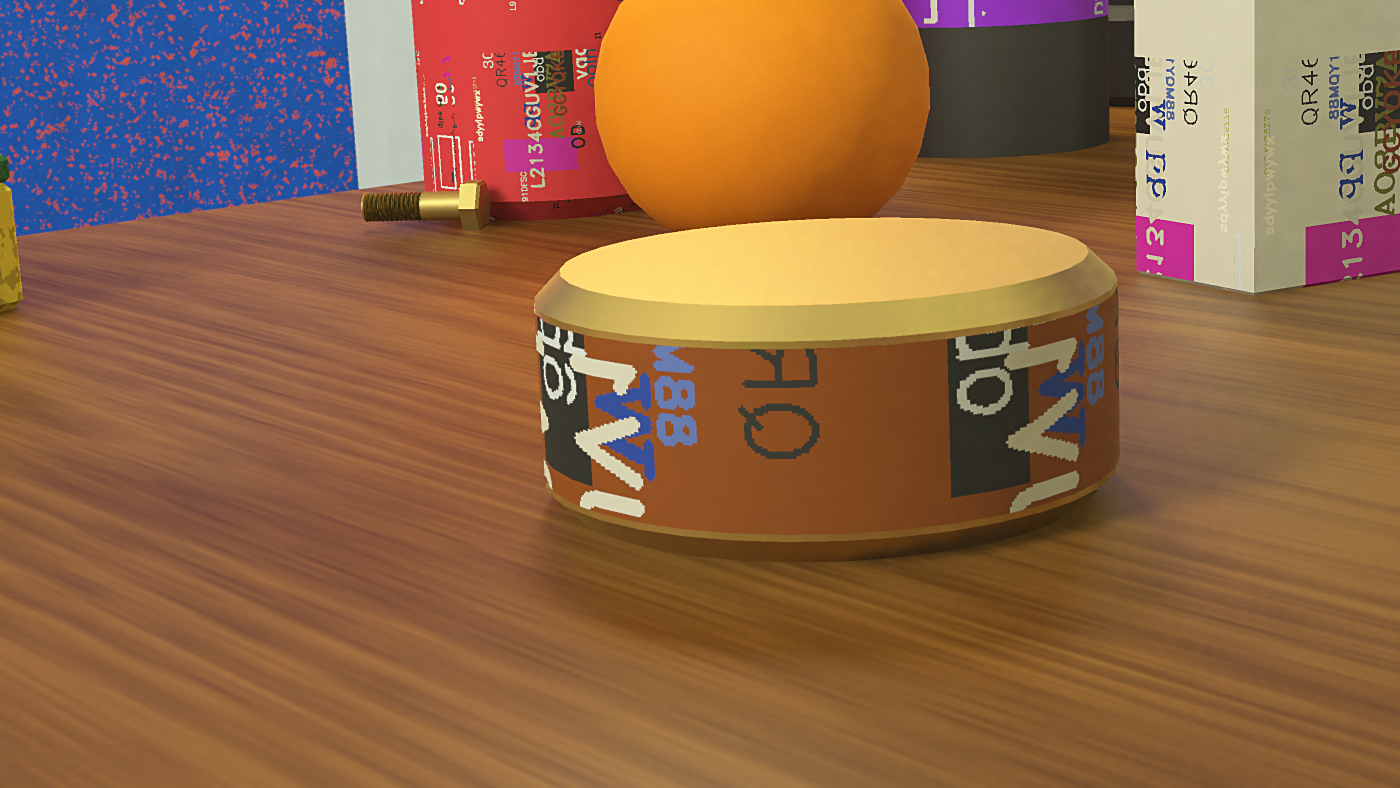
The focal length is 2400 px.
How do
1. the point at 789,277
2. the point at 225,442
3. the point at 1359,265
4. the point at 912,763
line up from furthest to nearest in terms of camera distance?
the point at 1359,265 → the point at 225,442 → the point at 789,277 → the point at 912,763

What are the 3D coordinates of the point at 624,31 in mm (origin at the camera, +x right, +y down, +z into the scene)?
(-18, -84, 559)

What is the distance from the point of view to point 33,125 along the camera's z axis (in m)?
3.232

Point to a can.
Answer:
(829, 386)

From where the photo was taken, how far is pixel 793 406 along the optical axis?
0.313 m

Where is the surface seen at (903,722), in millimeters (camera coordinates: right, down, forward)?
(22, 36, 261)

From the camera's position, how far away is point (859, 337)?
1.021 ft

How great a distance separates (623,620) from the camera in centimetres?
30.1

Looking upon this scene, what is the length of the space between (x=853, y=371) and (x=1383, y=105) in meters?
0.233

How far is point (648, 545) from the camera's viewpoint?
13.05 inches

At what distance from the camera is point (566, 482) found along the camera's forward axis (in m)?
0.340

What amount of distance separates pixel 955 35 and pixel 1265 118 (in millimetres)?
254

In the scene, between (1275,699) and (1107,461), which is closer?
(1275,699)

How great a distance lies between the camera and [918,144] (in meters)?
0.569

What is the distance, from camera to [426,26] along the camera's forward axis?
2.140 feet

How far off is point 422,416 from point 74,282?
0.646ft

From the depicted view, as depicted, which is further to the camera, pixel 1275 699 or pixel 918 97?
pixel 918 97
